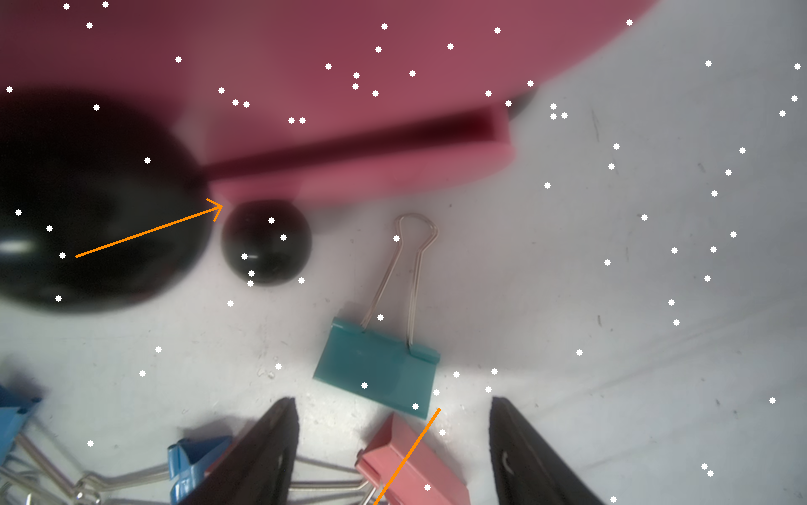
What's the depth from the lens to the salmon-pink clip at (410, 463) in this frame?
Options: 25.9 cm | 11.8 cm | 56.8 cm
11.8 cm

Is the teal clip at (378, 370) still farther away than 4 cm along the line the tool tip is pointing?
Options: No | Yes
No

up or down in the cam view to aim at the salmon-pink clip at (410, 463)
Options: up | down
down

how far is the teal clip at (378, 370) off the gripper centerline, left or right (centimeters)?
left 0.7 cm

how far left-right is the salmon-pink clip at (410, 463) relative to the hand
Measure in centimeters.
right 0.7 cm

